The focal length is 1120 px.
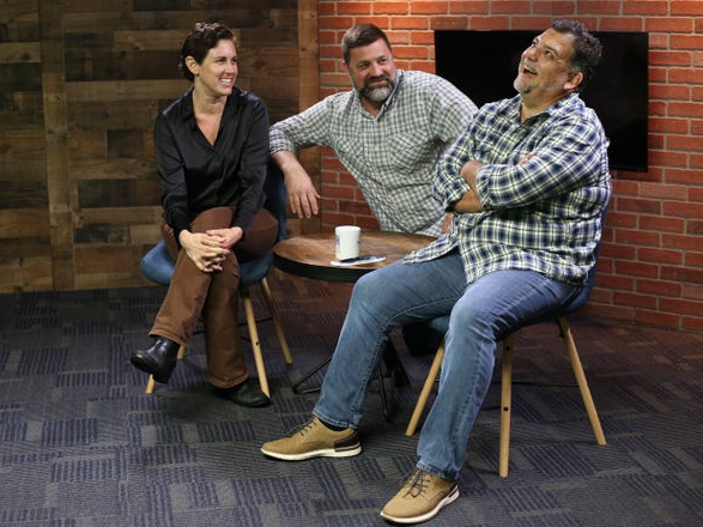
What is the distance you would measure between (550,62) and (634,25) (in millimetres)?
1586

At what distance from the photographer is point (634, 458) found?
3.55m

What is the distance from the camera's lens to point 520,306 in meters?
3.28

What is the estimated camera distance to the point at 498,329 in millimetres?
3236

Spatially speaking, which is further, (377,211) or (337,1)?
(337,1)

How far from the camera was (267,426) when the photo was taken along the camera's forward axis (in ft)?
12.5

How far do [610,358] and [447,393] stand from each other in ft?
5.27

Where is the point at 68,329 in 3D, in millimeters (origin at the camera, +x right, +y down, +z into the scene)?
(-1254, 295, 4961)

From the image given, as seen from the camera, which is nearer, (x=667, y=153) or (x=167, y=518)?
(x=167, y=518)

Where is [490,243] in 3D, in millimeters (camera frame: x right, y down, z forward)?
(427, -61, 3449)

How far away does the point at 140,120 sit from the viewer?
18.0 feet

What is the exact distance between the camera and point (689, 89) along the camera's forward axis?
15.6 feet

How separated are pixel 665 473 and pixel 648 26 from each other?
7.09 ft

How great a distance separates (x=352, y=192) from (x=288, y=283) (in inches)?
22.5

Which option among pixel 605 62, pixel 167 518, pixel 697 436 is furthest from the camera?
pixel 605 62

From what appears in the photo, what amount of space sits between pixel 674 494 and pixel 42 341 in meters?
2.74

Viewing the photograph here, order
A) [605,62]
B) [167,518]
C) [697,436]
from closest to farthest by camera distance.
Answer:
[167,518] < [697,436] < [605,62]

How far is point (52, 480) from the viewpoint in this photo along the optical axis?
11.1ft

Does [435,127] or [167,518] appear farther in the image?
[435,127]

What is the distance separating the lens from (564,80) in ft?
11.3

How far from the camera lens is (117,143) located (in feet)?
18.0

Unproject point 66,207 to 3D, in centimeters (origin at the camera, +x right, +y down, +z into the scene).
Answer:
(-141, -28, 555)

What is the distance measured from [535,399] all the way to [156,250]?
5.00 ft
